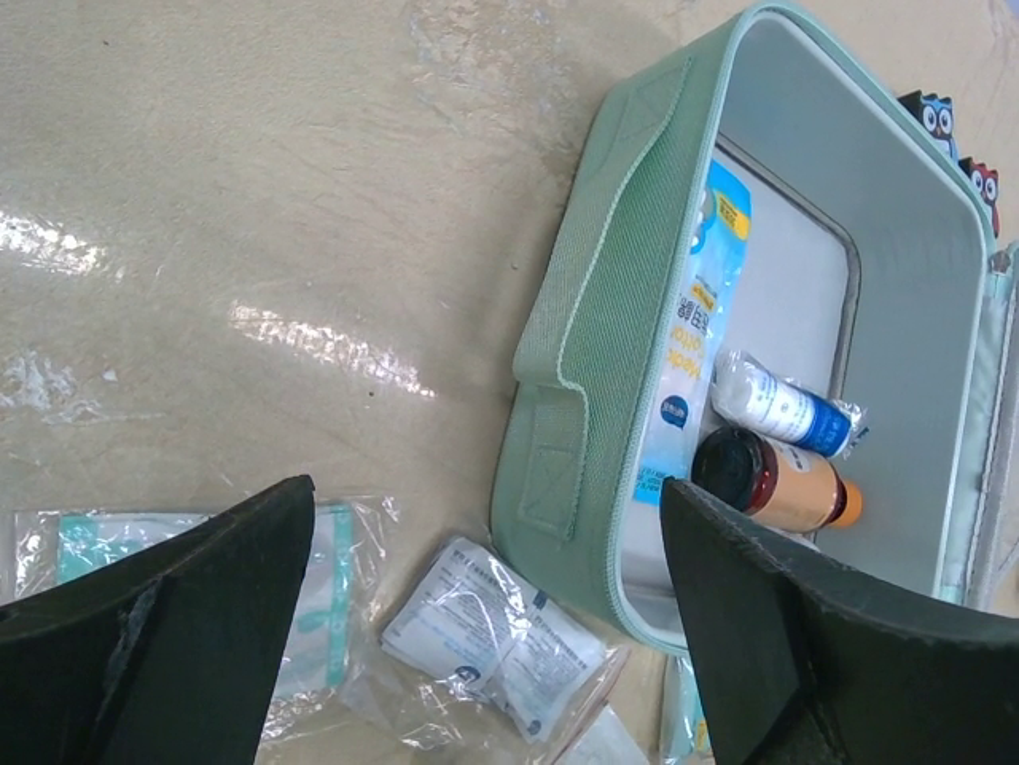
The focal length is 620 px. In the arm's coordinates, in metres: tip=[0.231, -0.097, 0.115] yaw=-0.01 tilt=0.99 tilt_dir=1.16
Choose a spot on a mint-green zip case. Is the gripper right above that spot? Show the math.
Mint-green zip case: at (766, 91)
Spot straight below the gripper: (356, 459)
Gap right in the picture ≈ 0.169 m
Gap up in the picture ≈ 0.164 m
Picture right, in the arm's axes = (cos(yaw), sin(yaw)) = (cos(-0.01), sin(-0.01)) = (1.000, -0.010)
Picture up, in the arm's axes = (-sin(yaw), cos(yaw)) = (0.010, 1.000)
Move = gap right × picture right + gap up × picture up = 0.169 × (1.000, -0.010) + 0.164 × (0.010, 1.000) = (0.171, 0.162) m
Goal = tip + move = (0.231, -0.097) + (0.171, 0.162) = (0.402, 0.065) m
Distance to move = √(0.171² + 0.162²) = 0.236 m
Lined up (within 0.02 m)? 0.236 ≥ 0.02, so no
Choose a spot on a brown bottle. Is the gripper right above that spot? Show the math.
Brown bottle: at (787, 486)
Spot straight below the gripper: (356, 459)
Gap right in the picture ≈ 0.190 m
Gap up in the picture ≈ -0.018 m
Picture right, in the arm's axes = (cos(yaw), sin(yaw)) = (cos(-0.01), sin(-0.01)) = (1.000, -0.010)
Picture up, in the arm's axes = (-sin(yaw), cos(yaw)) = (0.010, 1.000)
Move = gap right × picture right + gap up × picture up = 0.190 × (1.000, -0.010) + (-0.018) × (0.010, 1.000) = (0.190, -0.020) m
Goal = tip + move = (0.231, -0.097) + (0.190, -0.020) = (0.421, -0.117) m
Distance to move = √(0.190² + (-0.020)²) = 0.191 m
Lined up (within 0.02 m)? 0.191 ≥ 0.02, so no
